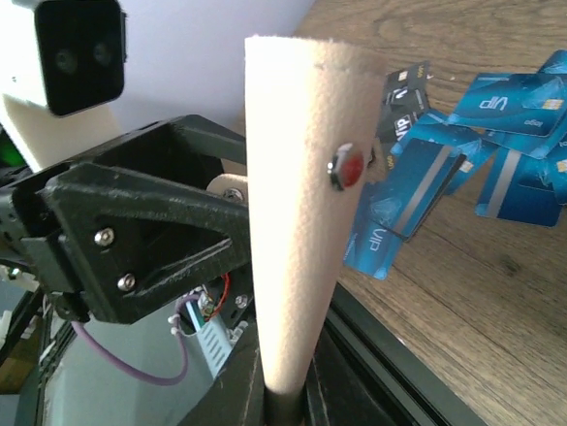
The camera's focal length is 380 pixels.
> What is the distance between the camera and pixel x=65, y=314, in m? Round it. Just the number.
0.16
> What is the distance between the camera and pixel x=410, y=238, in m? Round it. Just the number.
0.31
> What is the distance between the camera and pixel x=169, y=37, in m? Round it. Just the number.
0.63
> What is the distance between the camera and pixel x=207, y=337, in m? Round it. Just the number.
0.44
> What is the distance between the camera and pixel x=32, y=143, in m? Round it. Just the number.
0.15
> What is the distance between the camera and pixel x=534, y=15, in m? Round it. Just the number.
0.32
